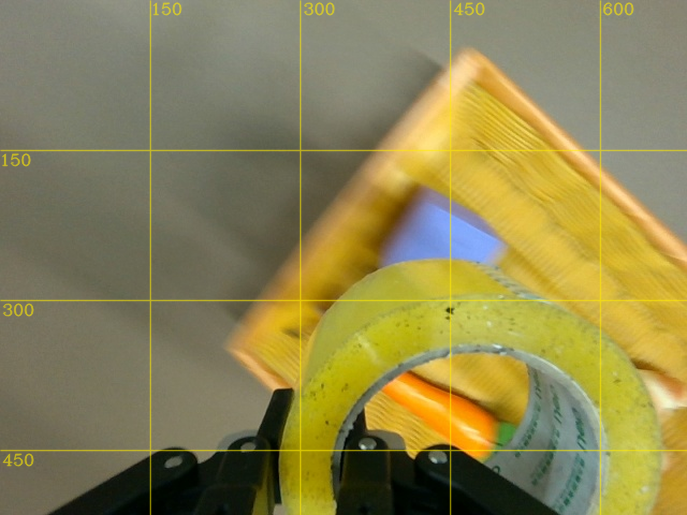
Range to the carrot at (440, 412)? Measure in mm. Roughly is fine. 364
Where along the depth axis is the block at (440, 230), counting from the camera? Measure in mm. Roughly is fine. 286
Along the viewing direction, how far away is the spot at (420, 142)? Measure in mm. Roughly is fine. 278
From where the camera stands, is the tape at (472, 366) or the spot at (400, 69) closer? spot at (400, 69)
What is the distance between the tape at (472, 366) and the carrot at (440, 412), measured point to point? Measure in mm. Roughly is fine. 51
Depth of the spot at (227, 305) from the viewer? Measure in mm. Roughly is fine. 392
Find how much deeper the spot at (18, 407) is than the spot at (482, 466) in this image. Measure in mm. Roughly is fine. 342
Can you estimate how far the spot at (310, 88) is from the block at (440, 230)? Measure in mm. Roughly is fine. 160
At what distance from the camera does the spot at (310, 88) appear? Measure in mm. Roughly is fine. 338
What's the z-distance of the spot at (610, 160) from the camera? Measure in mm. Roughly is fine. 327
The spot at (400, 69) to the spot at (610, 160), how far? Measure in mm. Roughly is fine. 181
